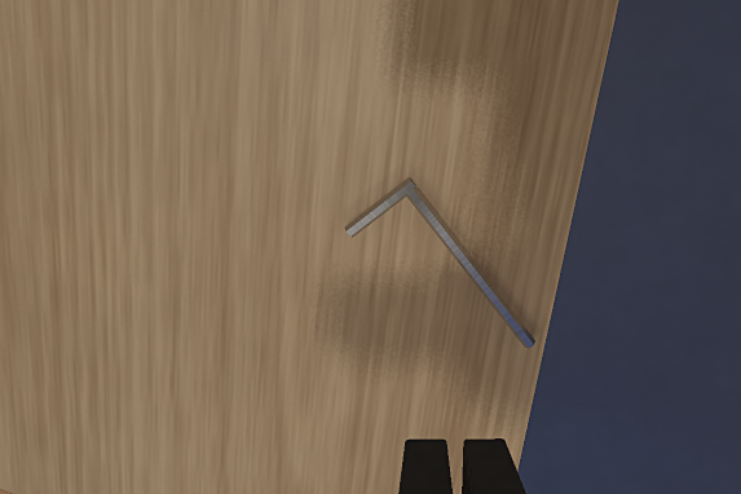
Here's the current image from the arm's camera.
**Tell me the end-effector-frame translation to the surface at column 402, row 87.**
0.8 cm to the left, 5.5 cm up, 11.7 cm forward.

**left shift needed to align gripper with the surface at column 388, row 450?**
Yes.

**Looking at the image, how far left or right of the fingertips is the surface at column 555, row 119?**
3.8 cm to the right.

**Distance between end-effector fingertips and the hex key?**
Around 11.3 cm.

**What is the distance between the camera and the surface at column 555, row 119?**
Around 22.1 cm.

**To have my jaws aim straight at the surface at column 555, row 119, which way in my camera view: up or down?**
Up.

